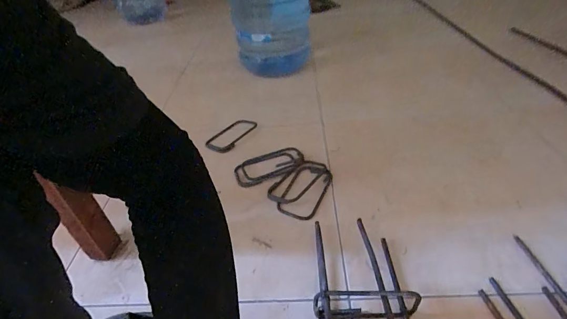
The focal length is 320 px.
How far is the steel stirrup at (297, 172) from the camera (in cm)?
69.5
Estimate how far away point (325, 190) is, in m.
0.669
